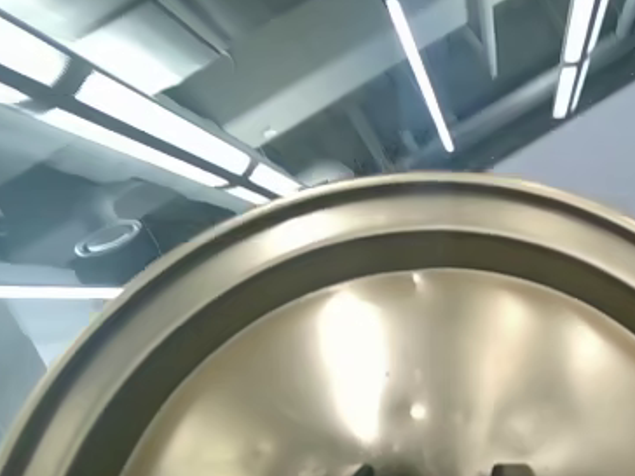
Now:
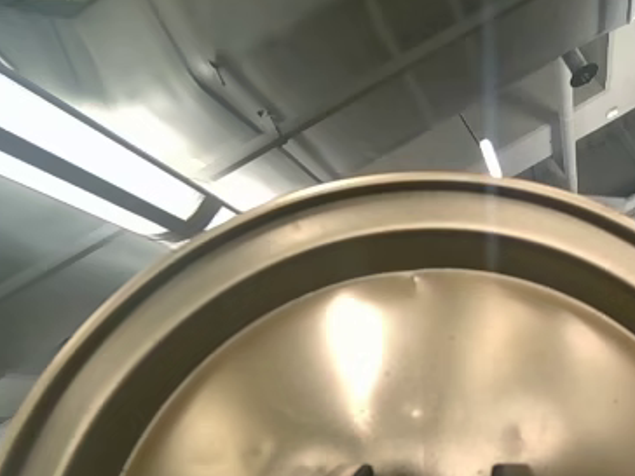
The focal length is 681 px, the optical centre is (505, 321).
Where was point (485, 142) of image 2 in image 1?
[393, 1]
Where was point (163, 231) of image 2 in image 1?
[25, 98]
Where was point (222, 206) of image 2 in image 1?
[94, 70]
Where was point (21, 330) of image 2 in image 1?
out of view
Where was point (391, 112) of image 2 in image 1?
out of view
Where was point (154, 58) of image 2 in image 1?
out of view
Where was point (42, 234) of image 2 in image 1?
out of view
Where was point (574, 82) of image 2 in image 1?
out of view
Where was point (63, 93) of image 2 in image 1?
out of view
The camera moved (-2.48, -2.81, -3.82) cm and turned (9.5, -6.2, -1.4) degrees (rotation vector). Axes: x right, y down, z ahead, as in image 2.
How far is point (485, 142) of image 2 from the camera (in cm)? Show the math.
Same point in image 1: (393, 1)
Lens distortion: small
Corrected for the turn = (393, 1) rotated by (-9.5, 6.2, 1.4) degrees = (478, 131)
Parallax in y = 131 - 142 = -11 px
Pixels from centre = 131 - 321 = -190 px
Depth = (focal length * move down - pixels from centre * move ahead) / parallax = (681 * (-2.81) - (-190) * (-3.82)) / (-11) = (-1913.61 - 725.8) / (-11) = -2639.41 / (-11) = 239.9 cm
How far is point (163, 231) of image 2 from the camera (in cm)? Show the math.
Same point in image 1: (25, 98)
Lens distortion: too large to triangulate
Depth: about 159.4 cm
